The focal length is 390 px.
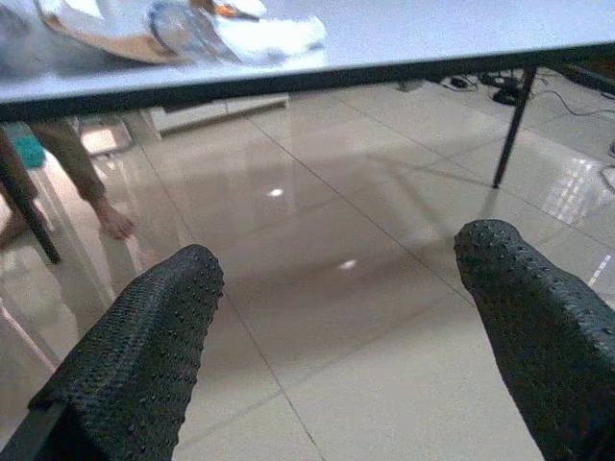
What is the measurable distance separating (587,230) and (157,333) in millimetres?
1456

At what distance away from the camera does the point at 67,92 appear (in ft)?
1.217

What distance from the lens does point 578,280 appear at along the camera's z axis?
0.268 ft

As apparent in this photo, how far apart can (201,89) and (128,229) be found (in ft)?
3.316

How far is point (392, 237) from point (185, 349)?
1.165 m

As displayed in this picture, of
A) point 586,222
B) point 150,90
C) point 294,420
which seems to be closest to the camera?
point 150,90

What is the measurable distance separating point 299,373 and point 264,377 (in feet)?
0.256

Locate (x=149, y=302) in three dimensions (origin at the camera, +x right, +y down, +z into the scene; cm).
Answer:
(-3.0, 1.3, 7.2)

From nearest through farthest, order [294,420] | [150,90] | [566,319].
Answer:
[566,319], [150,90], [294,420]

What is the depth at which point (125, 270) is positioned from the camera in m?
1.137

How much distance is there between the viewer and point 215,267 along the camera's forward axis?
10.2cm

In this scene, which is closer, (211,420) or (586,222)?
(211,420)

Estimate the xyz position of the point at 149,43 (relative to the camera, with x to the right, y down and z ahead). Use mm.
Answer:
(-181, -209, 437)

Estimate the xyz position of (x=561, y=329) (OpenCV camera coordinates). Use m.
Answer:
(0.042, 0.017, 0.066)

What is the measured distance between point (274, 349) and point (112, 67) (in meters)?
0.701

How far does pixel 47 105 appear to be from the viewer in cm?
37.1

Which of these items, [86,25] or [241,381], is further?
[241,381]

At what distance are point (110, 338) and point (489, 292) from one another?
7.8 cm

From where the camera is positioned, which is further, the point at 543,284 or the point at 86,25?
the point at 86,25

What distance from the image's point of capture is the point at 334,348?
930 millimetres

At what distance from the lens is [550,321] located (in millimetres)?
68

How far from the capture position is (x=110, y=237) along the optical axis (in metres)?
1.247

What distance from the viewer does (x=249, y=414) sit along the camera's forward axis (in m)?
0.826
